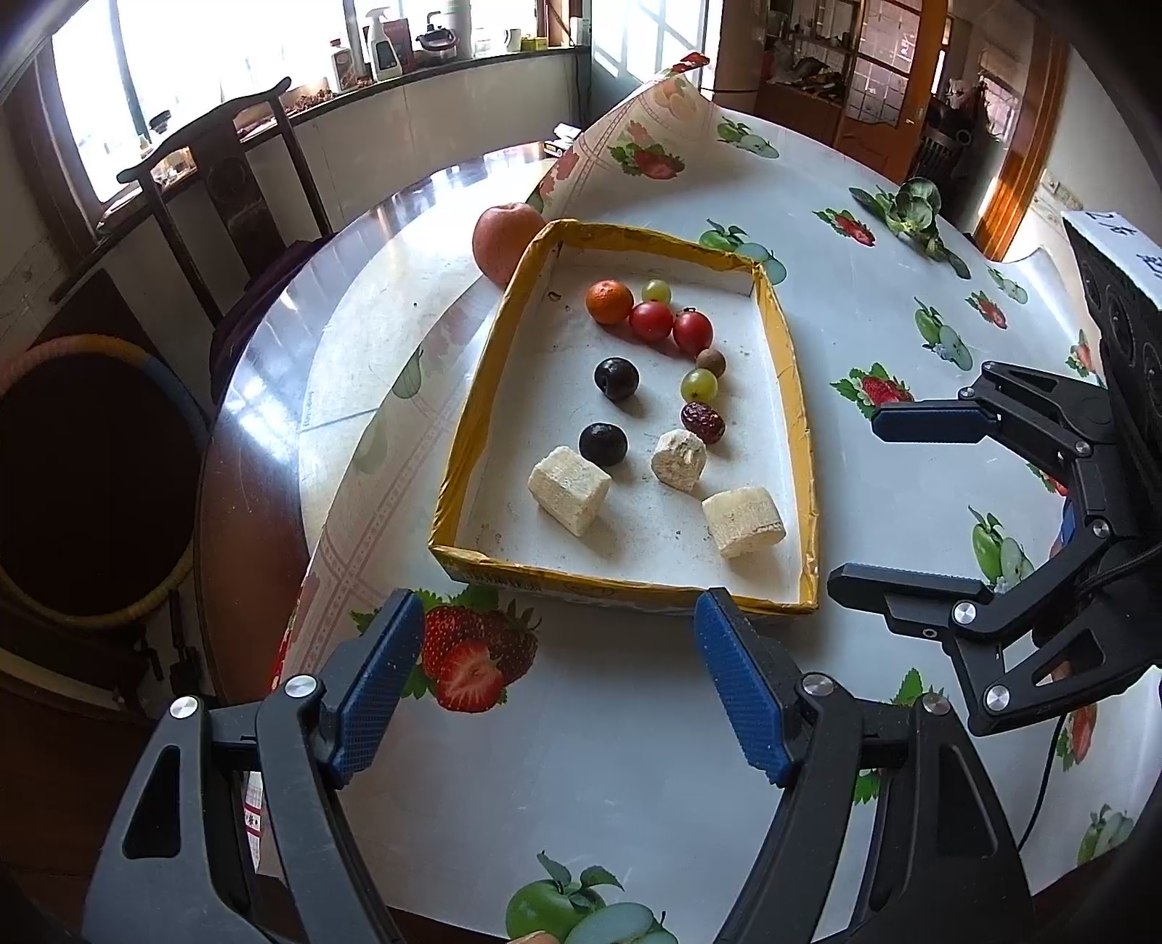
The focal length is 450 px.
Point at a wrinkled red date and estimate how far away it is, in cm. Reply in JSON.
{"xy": [703, 423], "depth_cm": 25.7}
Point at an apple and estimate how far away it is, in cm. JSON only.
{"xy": [503, 231], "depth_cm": 32.3}
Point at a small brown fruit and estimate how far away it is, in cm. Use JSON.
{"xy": [710, 361], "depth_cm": 28.3}
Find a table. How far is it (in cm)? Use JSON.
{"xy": [618, 763], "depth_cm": 18.5}
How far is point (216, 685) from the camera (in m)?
0.213
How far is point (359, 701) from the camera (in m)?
0.072
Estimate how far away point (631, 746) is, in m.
0.188
